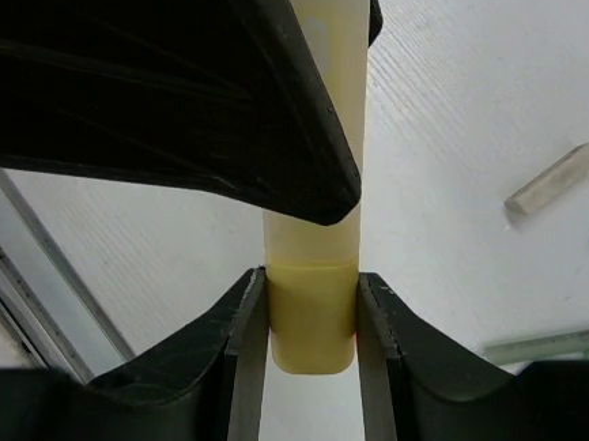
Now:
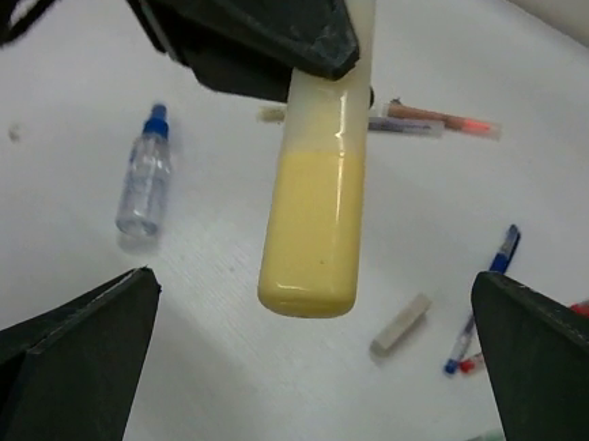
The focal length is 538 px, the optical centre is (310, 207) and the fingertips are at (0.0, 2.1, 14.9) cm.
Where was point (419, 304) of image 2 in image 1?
[585, 157]
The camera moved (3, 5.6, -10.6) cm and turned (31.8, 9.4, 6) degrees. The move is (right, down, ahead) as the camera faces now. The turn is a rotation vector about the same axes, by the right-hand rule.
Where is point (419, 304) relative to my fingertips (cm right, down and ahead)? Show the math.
Match in image 1: (585, 157)
Lens distortion: small
Without the rotation = (585, 157) rotated by (-31.8, -9.4, -6) degrees = (509, 441)
Parallax in y = 441 − 304 = 137 px
Pixels from centre = 441 − 207 = 234 px
Depth = (focal length × move down − pixels from centre × move ahead) ÷ parallax = (538 × 5.6 − 234 × (-10.6)) ÷ 137 = (3012.8 − (-2480.4)) ÷ 137 = 5493.2 ÷ 137 = 40.1 cm
Right of the camera = (x − centre x) × depth ÷ focal length = (419 − 310) × 40.1 ÷ 538 = 8.1 cm
Down from the camera = (y − centre y) × depth ÷ focal length = (304 − 207) × 40.1 ÷ 538 = 7.2 cm
Offset = (right, down, depth) − fingertips = (8.1, 7.2, 40.1) − (0.0, 2.1, 14.9) = (8.1, 5.1, 25.2) cm
Between the fingers? no
